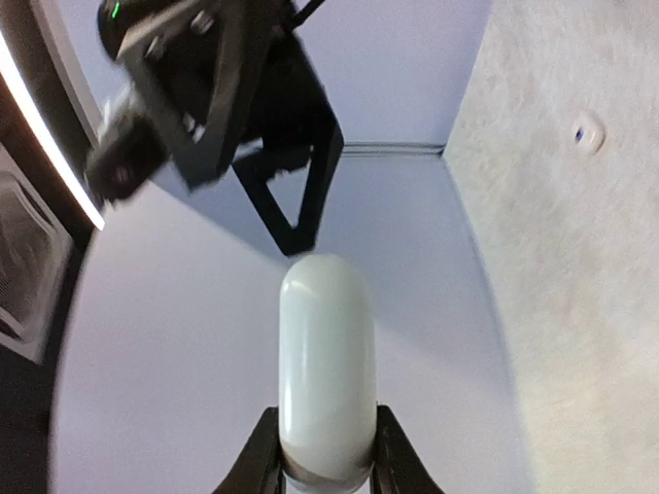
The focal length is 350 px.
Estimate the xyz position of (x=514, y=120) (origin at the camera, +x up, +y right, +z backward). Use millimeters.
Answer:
(225, 349, -562)

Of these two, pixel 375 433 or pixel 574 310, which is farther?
pixel 574 310

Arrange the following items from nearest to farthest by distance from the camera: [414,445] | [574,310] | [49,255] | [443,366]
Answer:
[574,310]
[414,445]
[443,366]
[49,255]

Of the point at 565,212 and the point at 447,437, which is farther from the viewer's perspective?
the point at 447,437

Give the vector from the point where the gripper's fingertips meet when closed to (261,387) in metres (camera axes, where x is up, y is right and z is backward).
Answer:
(-0.220, -0.123, -0.517)

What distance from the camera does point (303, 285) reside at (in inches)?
3.36

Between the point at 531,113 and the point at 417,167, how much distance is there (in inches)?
17.90

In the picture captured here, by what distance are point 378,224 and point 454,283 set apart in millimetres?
227

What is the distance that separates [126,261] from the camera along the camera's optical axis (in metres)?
0.741

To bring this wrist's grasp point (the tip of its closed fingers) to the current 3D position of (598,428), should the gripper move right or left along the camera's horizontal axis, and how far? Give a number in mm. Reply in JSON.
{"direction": "right", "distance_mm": 383}

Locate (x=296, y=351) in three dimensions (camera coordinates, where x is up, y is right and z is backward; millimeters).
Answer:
(-25, -7, -78)

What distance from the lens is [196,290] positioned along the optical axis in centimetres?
71.4

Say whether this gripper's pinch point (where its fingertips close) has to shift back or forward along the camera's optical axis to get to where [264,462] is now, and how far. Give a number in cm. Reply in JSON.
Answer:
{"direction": "back", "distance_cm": 2.9}

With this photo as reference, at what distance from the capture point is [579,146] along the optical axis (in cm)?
38.4

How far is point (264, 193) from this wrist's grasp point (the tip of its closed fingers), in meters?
0.119

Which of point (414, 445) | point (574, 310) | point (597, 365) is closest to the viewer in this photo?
point (597, 365)

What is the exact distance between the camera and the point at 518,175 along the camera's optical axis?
0.571m

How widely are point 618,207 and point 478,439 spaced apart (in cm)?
48.5

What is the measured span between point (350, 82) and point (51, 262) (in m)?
2.117

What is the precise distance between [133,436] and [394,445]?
0.681 metres

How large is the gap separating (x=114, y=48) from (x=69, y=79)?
224.1 centimetres

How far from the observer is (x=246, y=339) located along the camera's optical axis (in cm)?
66.1

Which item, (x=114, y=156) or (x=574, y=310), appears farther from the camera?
(x=574, y=310)

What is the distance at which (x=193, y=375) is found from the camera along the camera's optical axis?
612 millimetres

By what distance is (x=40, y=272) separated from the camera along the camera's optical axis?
165.3cm

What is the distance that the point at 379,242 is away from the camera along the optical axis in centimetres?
80.2

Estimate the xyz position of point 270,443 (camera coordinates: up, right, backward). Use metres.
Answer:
(-0.047, -0.013, -0.071)
